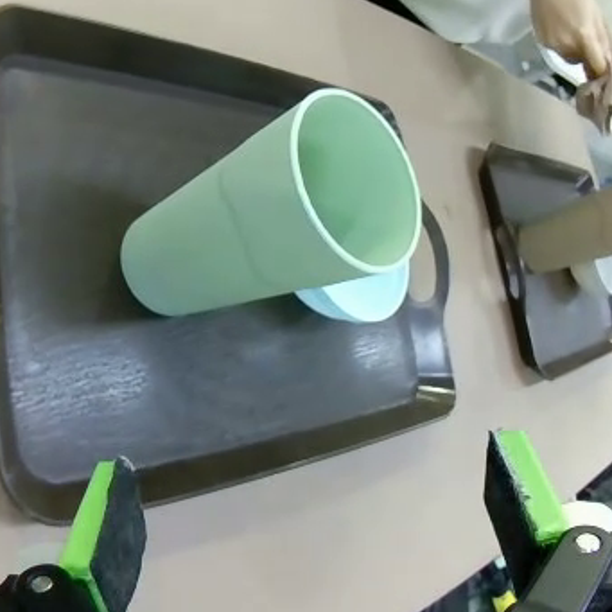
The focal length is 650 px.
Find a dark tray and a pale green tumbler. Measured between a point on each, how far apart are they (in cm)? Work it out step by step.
Dark tray: pixel (97, 117), depth: about 39.0 cm
Pale green tumbler: pixel (336, 157), depth: about 33.0 cm
Gap in the image plane: about 14.4 cm
Depth gap = 39.0 - 33.0 = 6.0 cm
Distance = sqrt(gap in the image plane^2 + depth gap^2) = sqrt(14.4^2 + 6.0^2) = 15.6 cm
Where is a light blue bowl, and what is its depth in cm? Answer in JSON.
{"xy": [365, 300], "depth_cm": 43.0}
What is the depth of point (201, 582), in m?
0.348
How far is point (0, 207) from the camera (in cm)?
33.1
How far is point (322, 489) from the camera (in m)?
0.434
